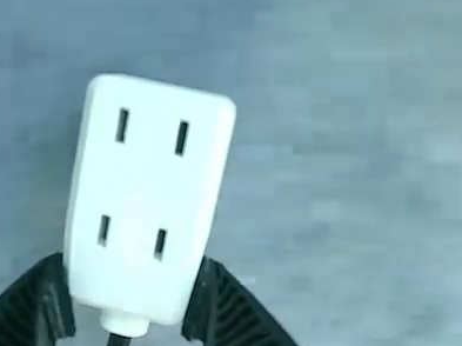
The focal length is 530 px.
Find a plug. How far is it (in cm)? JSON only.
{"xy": [154, 145], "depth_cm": 10.9}
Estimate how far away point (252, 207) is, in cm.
14.0
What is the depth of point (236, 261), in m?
0.146
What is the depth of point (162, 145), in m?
0.109
